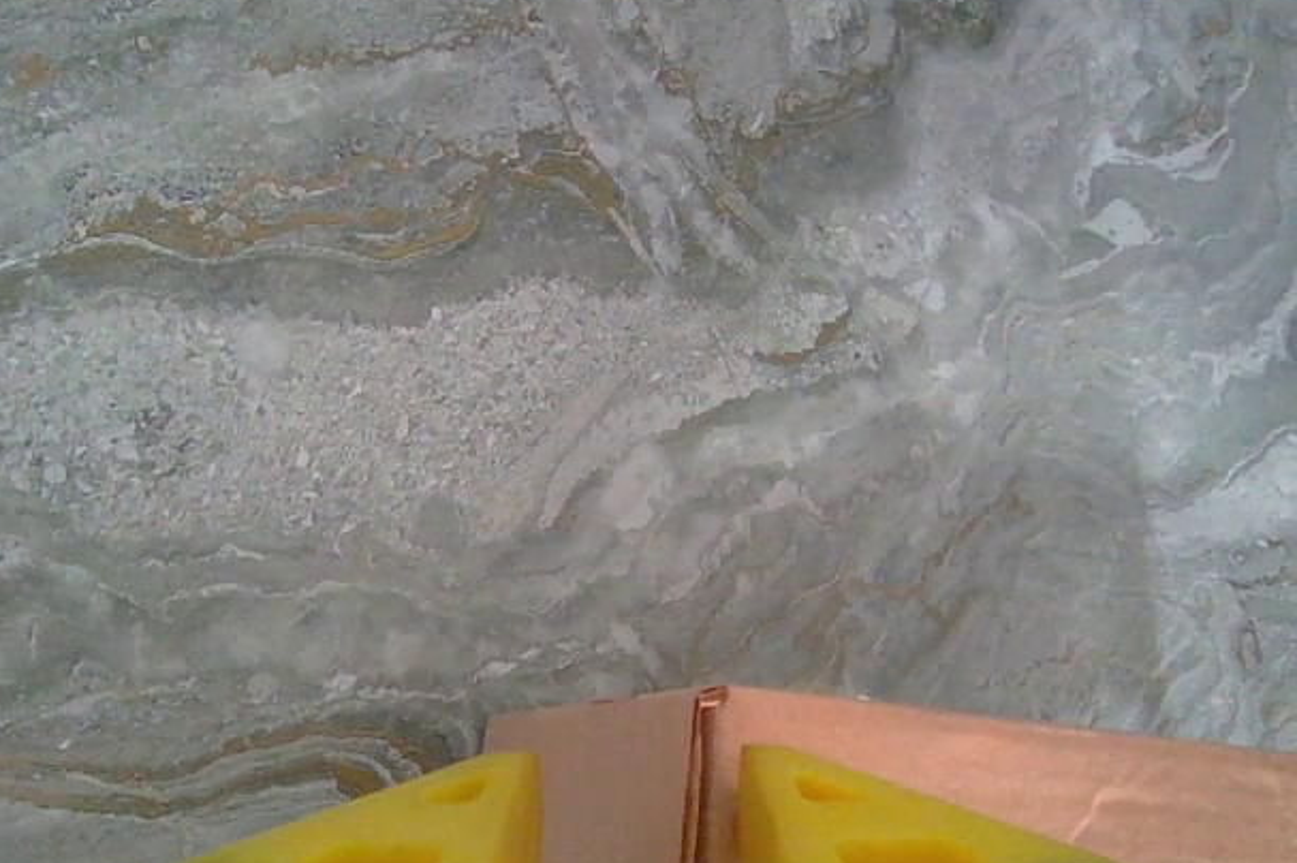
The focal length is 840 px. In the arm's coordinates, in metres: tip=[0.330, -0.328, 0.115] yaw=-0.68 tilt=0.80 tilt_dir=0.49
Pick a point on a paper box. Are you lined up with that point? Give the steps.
Paper box: at (682, 823)
Spot straight below the gripper: (465, 760)
Gap right in the image ≈ 0.005 m
Gap up in the image ≈ -0.003 m
Image right, in the arm's axes = (cos(yaw), sin(yaw)) = (cos(-0.68), sin(-0.68)) = (0.778, -0.629)
Image up, in the arm's axes = (-sin(yaw), cos(yaw)) = (0.629, 0.778)
Move = gap right · image right + gap up · image up = 0.005 · (0.778, -0.629) + (-0.003) · (0.629, 0.778) = (0.002, -0.005) m
Goal = tip + move = (0.330, -0.328) + (0.002, -0.005) = (0.332, -0.333) m
Length of the move = √(0.002² + (-0.005)²) = 0.005 m
Lined up (within 0.02 m)? 0.005 < 0.02, so yes
